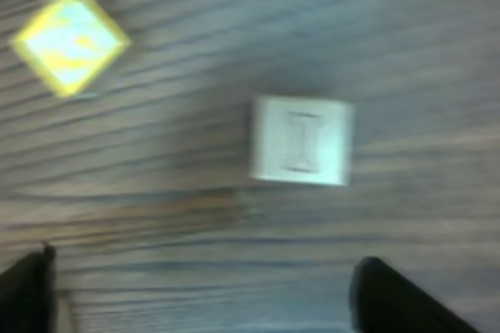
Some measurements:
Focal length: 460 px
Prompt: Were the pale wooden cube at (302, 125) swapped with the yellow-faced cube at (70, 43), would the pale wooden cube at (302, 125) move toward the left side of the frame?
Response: Yes.

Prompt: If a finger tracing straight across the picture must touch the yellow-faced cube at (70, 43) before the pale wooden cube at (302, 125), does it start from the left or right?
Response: Left.

